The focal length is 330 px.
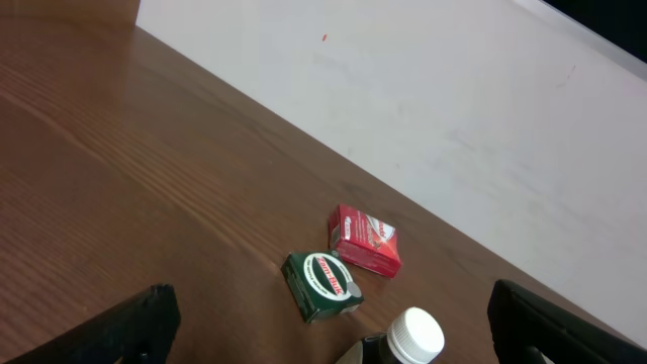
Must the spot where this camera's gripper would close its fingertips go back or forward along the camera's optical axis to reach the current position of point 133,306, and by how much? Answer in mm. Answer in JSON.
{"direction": "back", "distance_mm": 19}

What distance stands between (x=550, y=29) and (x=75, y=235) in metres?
0.631

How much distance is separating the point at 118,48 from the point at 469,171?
2.086 ft

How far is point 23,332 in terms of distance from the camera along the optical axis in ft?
0.641

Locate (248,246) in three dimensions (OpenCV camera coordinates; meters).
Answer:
(-0.081, 0.066, 0.337)

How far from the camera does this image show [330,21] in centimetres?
55.2

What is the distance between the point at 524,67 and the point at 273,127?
0.418 m

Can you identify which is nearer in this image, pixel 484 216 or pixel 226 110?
pixel 226 110

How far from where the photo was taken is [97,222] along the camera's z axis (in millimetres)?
275

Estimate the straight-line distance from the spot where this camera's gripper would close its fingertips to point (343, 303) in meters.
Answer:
0.226

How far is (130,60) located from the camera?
20.80 inches

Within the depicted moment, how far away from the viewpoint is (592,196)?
1.799ft

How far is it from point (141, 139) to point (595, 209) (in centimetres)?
70.8

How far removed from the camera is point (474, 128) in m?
0.556

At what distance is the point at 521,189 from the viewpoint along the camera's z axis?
1.887 feet

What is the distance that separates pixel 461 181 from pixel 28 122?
0.611 metres

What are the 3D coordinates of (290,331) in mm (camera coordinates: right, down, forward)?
(-32, 129, 283)

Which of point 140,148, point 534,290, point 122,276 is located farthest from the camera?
point 534,290

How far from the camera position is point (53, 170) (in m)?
0.294

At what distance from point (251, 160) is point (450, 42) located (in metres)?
0.361

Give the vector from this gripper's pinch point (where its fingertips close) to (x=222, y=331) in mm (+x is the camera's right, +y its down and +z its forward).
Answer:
(-81, 82, 159)

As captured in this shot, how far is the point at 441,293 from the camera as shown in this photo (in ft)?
1.434

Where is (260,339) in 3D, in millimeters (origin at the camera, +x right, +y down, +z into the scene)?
(-54, 127, 264)

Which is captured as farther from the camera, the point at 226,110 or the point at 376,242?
the point at 226,110

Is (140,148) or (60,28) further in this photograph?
(60,28)

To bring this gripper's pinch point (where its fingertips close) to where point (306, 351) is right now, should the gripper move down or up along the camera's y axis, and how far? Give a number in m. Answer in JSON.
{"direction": "down", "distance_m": 0.109}

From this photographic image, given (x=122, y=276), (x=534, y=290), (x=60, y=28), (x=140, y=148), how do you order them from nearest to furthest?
(x=122, y=276) → (x=140, y=148) → (x=60, y=28) → (x=534, y=290)
